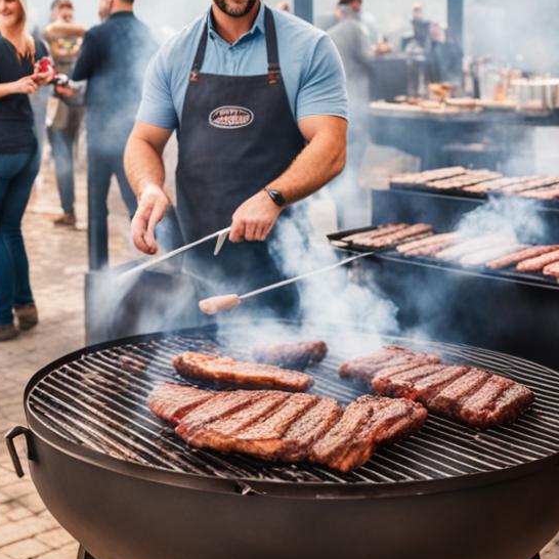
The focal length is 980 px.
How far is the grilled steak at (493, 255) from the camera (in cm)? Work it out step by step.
Endpoints: (462, 265), (523, 244)
True span ≈ 27.3 cm
Apparent span = √((523 − 462)² + (265 − 244)²) = 65 px
Distance from the camera = focal length × true span ÷ apparent span = 980 × 27.3 ÷ 65 = 411.6 cm
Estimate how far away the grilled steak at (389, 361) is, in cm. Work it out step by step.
Endpoints: (340, 377), (428, 352)
True span ≈ 27.0 cm
Apparent span = √((428 − 340)² + (377 − 352)²) = 91 px
Distance from the camera = focal length × true span ÷ apparent span = 980 × 27.0 ÷ 91 = 290.8 cm
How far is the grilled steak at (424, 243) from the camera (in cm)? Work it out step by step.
Endpoints: (400, 254), (461, 235)
True span ≈ 28.0 cm
Apparent span = √((461 − 400)² + (254 − 235)²) = 64 px
Distance from the camera = focal length × true span ÷ apparent span = 980 × 28.0 ÷ 64 = 428.8 cm
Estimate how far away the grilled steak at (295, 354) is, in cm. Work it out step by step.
Endpoints: (253, 354), (326, 354)
True span ≈ 22.3 cm
Apparent span = 326 − 253 = 73 px
Distance from the camera = focal length × true span ÷ apparent span = 980 × 22.3 ÷ 73 = 299.4 cm
